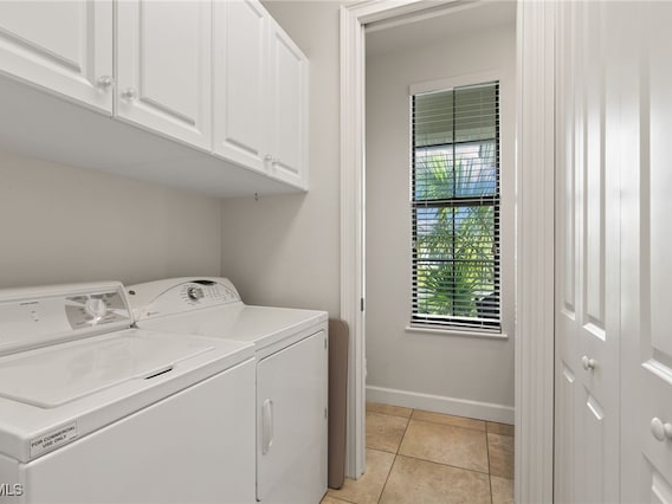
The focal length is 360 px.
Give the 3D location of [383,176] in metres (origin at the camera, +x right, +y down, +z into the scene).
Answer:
(0.38, -0.60, 2.92)

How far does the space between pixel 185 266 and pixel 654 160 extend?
186cm

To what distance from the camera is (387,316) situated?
9.51 ft

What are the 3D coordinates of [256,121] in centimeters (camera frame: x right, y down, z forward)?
(-34, -56, 152)

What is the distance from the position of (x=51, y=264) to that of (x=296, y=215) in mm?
1125

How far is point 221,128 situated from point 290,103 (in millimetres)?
595

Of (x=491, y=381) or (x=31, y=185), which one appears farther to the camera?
(x=491, y=381)

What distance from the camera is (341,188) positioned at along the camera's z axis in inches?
74.8

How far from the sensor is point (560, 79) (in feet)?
4.82

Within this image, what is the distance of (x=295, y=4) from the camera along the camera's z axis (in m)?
2.02

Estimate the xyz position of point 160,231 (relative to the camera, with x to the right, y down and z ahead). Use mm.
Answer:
(-867, -102, 1737)

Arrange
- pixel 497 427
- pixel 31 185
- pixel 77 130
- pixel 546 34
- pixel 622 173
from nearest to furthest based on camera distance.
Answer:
1. pixel 622 173
2. pixel 77 130
3. pixel 31 185
4. pixel 546 34
5. pixel 497 427

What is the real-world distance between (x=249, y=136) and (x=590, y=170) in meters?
1.18

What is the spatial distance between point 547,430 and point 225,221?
193 centimetres

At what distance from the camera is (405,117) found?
286cm

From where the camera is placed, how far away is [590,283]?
105 cm

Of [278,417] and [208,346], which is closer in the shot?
[208,346]

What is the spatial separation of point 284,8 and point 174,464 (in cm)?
224

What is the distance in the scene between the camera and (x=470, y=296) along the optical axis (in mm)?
2730

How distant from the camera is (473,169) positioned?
271cm

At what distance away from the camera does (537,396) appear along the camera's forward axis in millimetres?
1613

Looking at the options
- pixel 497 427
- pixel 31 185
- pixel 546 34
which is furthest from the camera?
pixel 497 427

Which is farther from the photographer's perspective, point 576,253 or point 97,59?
point 576,253
